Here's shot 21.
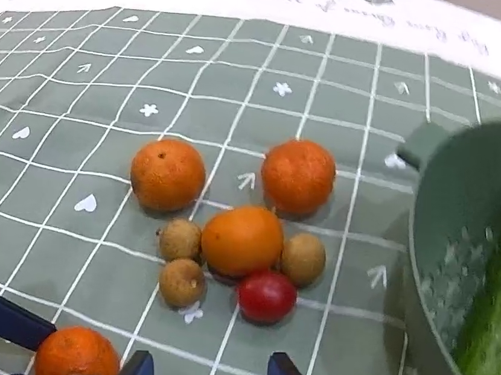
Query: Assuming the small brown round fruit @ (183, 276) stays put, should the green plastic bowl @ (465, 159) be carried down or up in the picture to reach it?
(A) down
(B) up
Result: (A)
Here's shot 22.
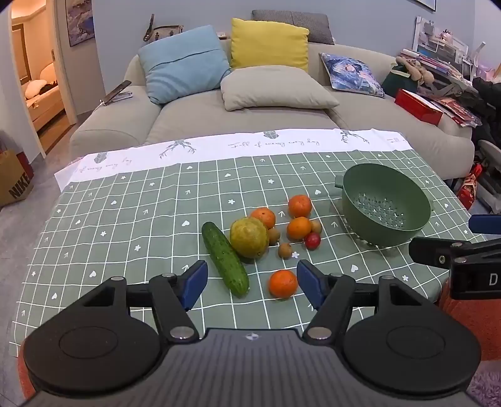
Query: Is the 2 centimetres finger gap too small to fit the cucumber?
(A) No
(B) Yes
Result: (B)
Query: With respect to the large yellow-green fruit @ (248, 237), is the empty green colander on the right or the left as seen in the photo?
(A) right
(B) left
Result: (A)
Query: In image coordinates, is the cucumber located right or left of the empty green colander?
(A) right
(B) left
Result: (B)
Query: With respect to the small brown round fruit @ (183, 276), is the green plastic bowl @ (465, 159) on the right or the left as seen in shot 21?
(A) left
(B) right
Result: (B)
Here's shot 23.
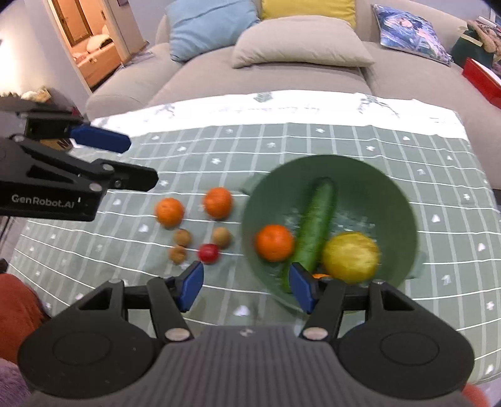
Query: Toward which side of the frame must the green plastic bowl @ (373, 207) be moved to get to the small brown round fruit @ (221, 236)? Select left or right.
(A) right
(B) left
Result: (B)
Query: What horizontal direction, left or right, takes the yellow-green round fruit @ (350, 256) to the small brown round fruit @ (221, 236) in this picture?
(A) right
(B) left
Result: (B)
